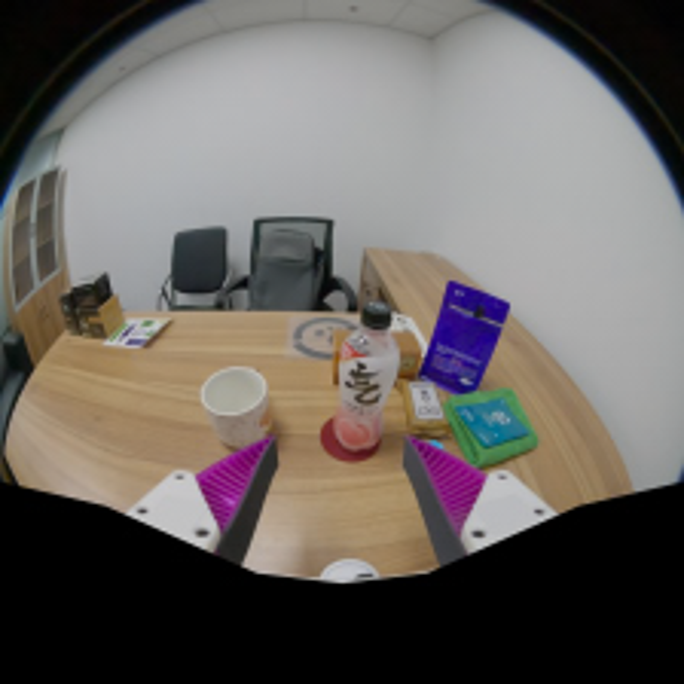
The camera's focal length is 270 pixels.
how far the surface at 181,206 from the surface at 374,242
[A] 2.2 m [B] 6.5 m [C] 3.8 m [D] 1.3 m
[D]
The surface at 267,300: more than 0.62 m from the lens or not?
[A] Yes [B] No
[A]
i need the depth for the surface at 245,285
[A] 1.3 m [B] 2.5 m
[A]
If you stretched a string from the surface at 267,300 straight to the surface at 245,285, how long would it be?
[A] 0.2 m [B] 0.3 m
[A]
